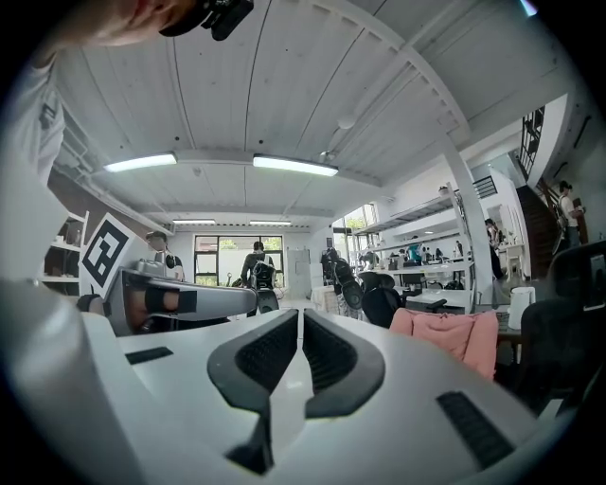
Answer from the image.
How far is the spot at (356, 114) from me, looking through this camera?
133.7 cm

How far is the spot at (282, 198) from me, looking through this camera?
349.5 cm

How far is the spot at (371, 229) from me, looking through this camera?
274.3 cm

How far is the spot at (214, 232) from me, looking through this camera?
496.5 cm

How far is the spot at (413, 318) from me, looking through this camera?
72.5 cm

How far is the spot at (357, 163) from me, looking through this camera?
228.7 cm

